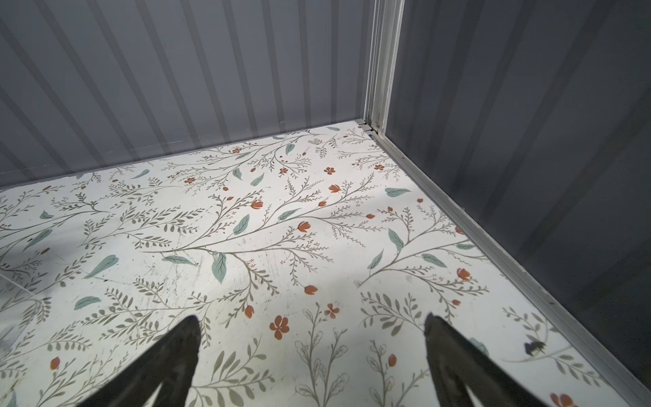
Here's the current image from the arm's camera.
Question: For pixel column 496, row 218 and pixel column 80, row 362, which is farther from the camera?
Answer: pixel column 496, row 218

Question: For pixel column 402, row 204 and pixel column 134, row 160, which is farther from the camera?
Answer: pixel column 134, row 160

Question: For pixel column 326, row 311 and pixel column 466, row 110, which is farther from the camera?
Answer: pixel column 466, row 110

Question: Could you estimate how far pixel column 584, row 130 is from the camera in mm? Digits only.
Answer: 189

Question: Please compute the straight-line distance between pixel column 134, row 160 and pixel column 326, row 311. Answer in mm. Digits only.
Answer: 447

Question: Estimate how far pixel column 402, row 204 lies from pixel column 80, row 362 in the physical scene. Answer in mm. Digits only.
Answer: 338

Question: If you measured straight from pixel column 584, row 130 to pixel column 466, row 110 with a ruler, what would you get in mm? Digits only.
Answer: 120

